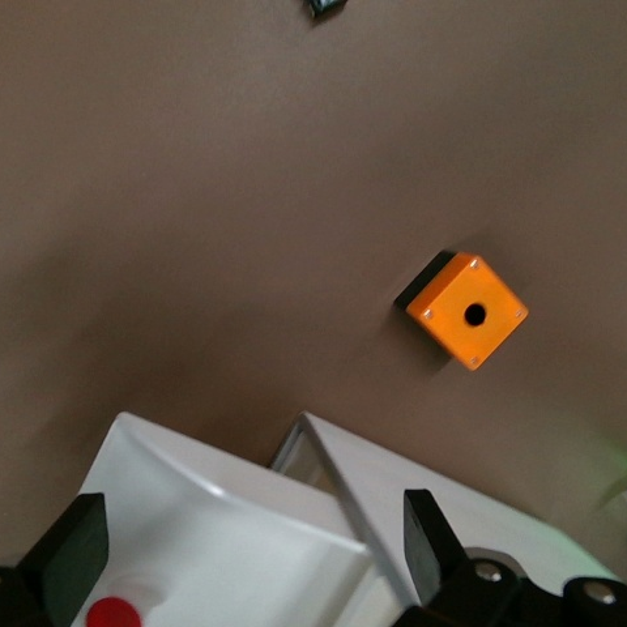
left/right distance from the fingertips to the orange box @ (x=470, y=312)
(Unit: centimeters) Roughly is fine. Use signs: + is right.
17
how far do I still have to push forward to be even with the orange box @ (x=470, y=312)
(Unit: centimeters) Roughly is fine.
29
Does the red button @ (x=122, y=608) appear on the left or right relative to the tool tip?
left
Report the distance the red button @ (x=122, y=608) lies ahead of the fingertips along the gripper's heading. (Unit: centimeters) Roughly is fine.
16
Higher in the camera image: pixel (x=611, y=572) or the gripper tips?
the gripper tips
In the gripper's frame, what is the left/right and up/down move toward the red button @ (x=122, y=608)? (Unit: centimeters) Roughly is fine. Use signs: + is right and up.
-10, -16
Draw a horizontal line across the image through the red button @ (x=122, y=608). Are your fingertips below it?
no
